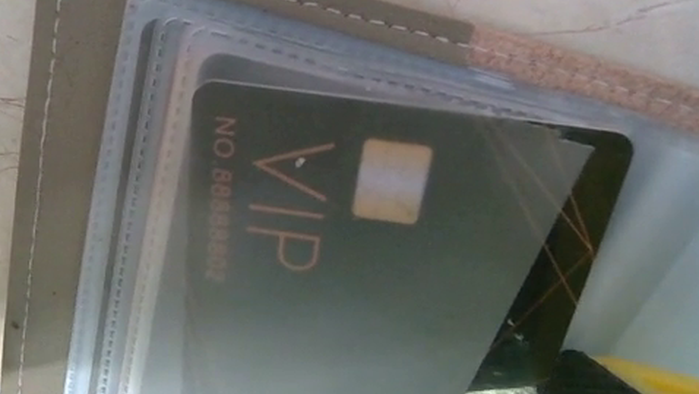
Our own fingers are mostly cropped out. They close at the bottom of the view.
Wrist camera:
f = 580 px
**Question:** How much higher or lower than the tool line is the black credit card at <369, 236>, as seen by the wrist camera? Report lengths in centimetres. Tell me briefly.
**Answer:** That's 2.4 cm up, gripper frame.

**Question:** How far should the end effector advance along its axis to be level with the black credit card at <369, 236>? Report lengths in centimetres. Tell me briefly.
**Answer:** Approx. 0.9 cm.

**Question:** In which direction and by how much should the end effector translate sideways to align with the black credit card at <369, 236>? Report lengths in centimetres. Tell me briefly.
**Answer:** About 1.5 cm right, I think.

